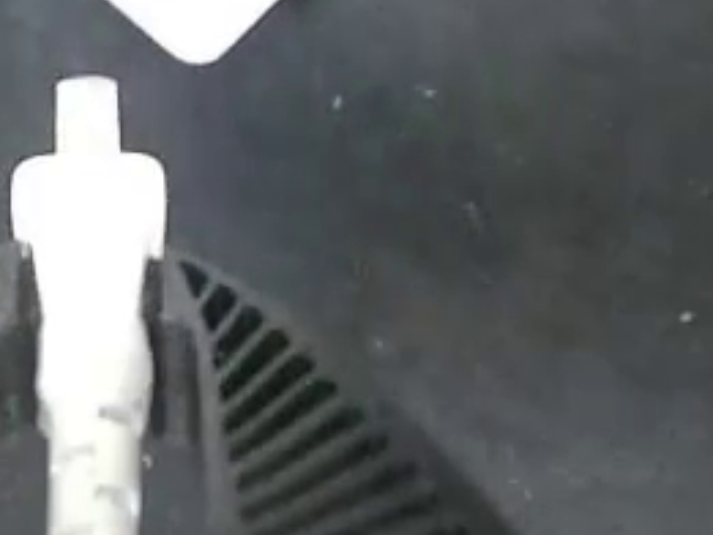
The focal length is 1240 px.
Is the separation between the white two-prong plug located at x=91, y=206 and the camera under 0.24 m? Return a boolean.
true
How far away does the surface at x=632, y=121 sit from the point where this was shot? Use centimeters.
16.1 cm
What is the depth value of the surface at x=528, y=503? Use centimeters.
19.6 cm
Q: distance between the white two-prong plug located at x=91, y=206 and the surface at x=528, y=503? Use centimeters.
9.6 cm
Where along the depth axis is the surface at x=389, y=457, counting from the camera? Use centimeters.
10.2 cm
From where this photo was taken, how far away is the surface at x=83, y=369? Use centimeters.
12.0 cm
